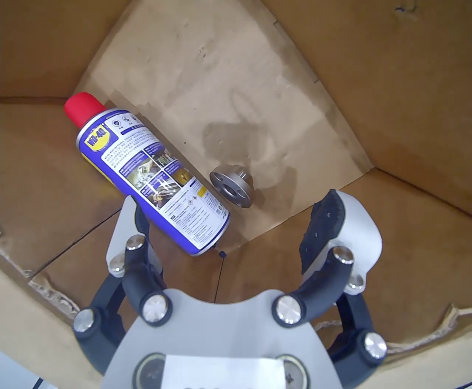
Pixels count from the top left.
To grasp the flange, the gripper must open about five centimetres.
From where the picture was taken, the can is about sixteen centimetres away.
